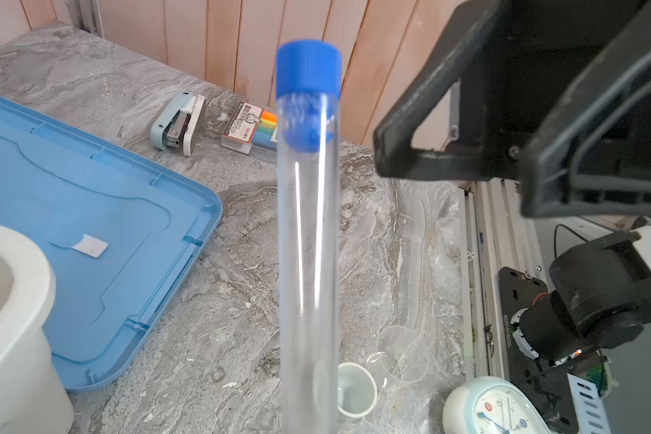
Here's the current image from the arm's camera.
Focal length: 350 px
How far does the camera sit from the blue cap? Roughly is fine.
8 centimetres
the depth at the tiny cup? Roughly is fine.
33 centimetres
